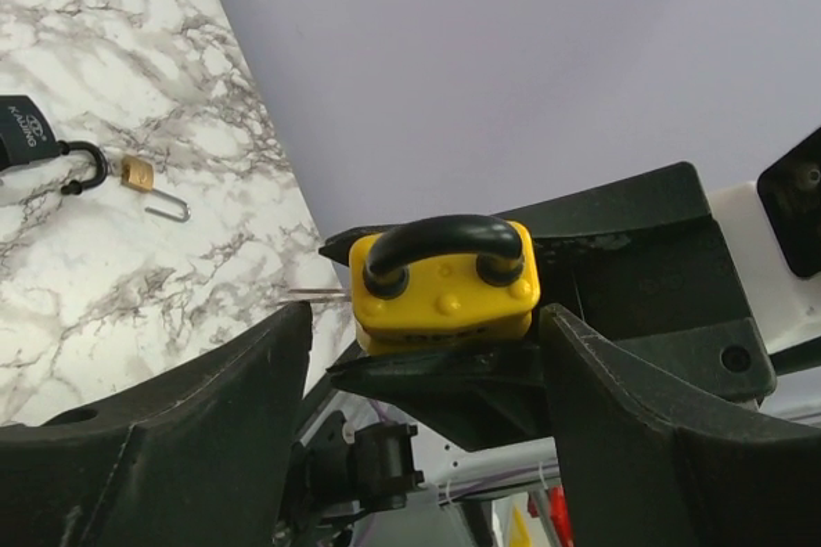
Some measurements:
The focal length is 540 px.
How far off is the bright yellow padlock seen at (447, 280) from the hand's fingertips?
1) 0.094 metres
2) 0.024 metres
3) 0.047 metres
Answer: 2
